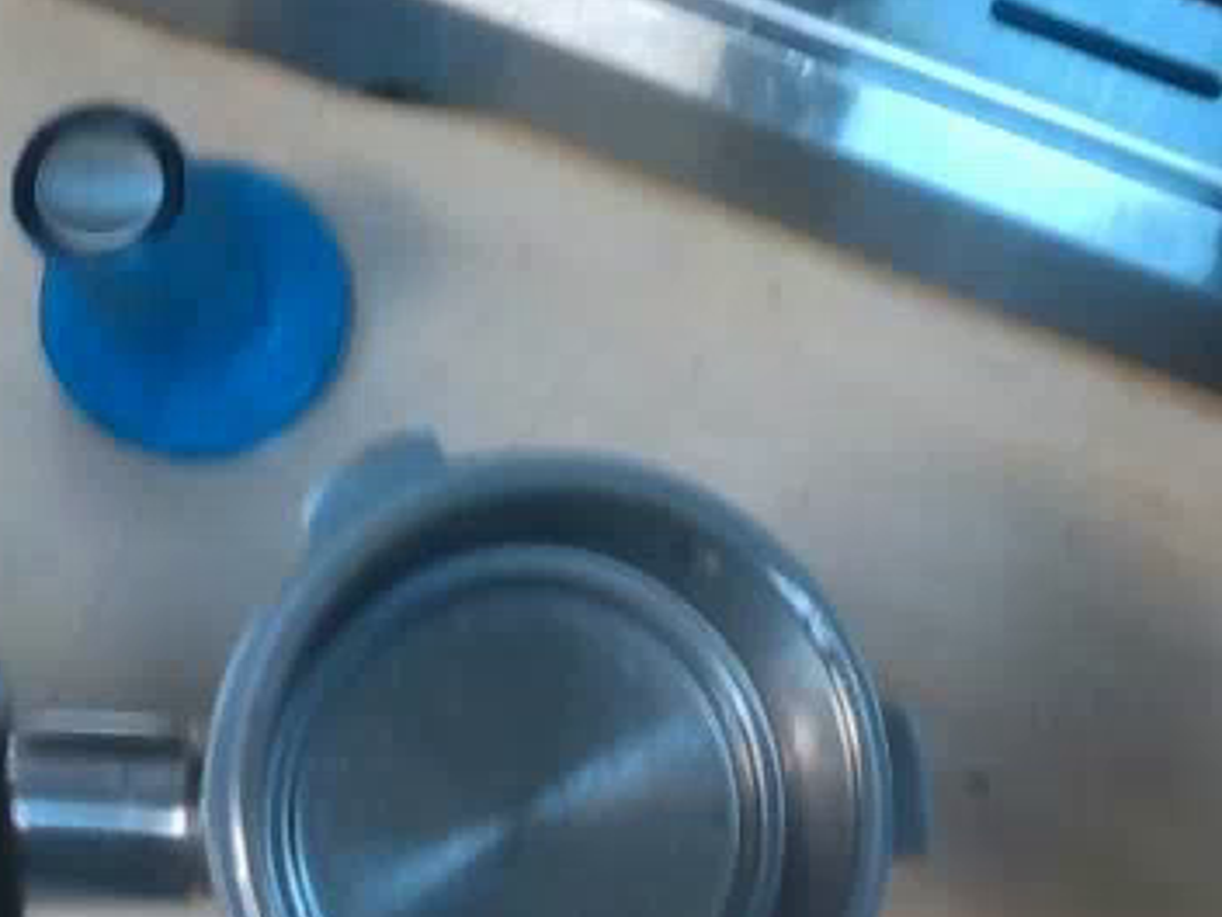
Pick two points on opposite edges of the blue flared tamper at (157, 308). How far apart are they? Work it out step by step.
Real span ≈ 4.9 cm
Opposite edges: (100, 430), (228, 160)
Span in the image = √((228 - 100)² + (430 - 160)²) = 299 px
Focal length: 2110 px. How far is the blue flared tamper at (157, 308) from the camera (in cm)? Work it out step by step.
Depth = focal length · real span / span in the image = 2110 · 4.9 / 299 = 34.6 cm
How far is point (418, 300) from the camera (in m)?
0.360
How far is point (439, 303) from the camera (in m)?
0.360
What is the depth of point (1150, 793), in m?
0.341
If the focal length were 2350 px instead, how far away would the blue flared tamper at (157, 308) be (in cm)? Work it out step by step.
Depth = focal length · real span / span in the image = 2350 · 4.9 / 299 = 38.5 cm
